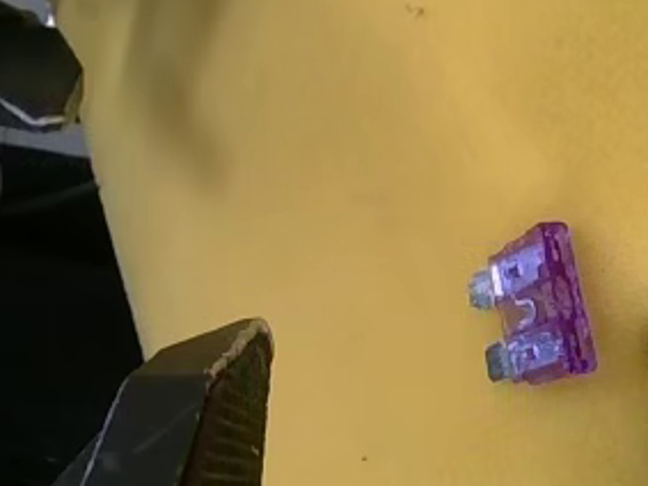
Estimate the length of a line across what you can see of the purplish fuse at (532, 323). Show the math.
Actual span ≈ 1.8 cm
Edge pixels: (515, 240), (545, 382)
Apparent span = sqrt((545 - 515)^2 + (382 - 240)^2) = 145 px
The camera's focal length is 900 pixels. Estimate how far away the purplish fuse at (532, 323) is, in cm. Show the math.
Depth = focal length * actual span / apparent span = 900 * 1.8 / 145 = 11.2 cm
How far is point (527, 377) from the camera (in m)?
0.113
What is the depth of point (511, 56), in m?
0.121
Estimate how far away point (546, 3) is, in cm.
11.5
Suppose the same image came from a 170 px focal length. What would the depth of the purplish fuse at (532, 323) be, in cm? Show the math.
Depth = focal length * actual span / apparent span = 170 * 1.8 / 145 = 2.1 cm
